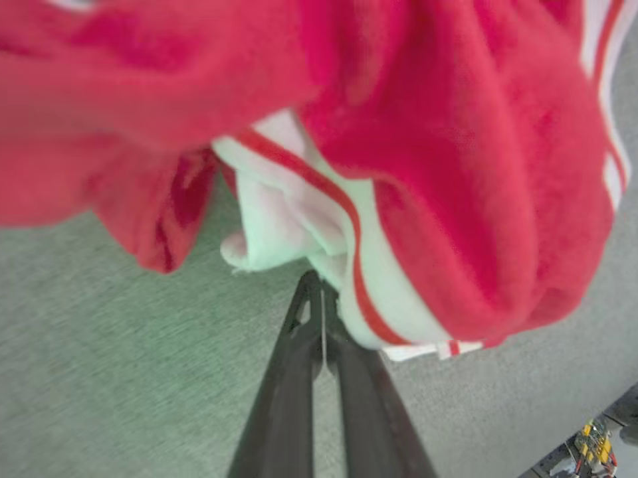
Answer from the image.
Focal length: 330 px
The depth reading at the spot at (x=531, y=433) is 18.5 cm.
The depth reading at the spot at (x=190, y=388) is 11.9 cm.
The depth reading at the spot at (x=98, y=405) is 11.1 cm.
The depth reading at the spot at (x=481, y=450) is 17.6 cm.
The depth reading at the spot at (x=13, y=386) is 10.3 cm.
